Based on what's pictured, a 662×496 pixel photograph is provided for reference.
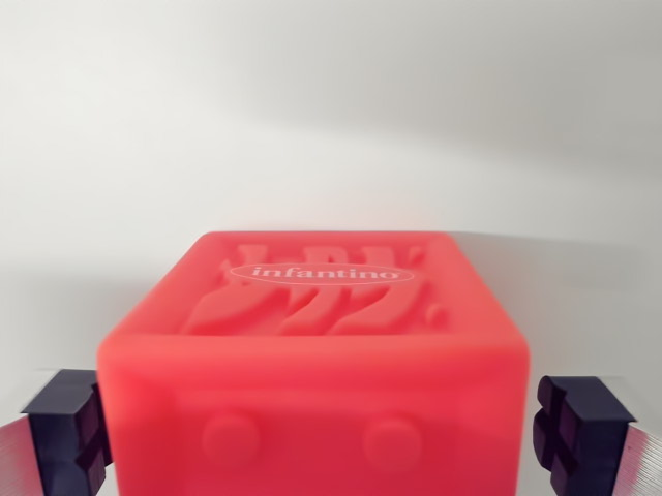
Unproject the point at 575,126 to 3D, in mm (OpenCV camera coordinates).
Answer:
(46, -24, 103)

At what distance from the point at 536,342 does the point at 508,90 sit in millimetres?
55

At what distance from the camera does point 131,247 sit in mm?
110

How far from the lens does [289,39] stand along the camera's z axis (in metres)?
0.10

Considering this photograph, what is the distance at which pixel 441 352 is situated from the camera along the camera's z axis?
0.07 metres

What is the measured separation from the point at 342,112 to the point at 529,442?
86 millimetres

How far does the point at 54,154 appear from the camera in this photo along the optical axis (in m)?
0.10

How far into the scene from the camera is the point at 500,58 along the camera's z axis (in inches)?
3.91

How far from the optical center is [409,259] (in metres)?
0.10

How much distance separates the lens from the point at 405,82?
0.330ft

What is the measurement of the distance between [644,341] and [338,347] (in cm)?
8.3

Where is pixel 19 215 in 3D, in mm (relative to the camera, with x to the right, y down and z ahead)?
(-66, -7, 108)

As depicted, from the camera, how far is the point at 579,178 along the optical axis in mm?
106

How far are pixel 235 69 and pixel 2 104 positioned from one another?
0.05 metres

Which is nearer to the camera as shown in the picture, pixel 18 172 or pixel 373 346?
pixel 373 346

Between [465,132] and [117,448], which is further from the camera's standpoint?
[465,132]

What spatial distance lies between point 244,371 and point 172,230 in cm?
5.2

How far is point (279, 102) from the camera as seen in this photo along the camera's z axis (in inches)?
4.00

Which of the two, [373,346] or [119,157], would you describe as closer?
[373,346]

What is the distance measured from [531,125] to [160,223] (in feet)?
0.25

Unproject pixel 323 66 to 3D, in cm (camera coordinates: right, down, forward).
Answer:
(-0.3, -3.5, 10.0)
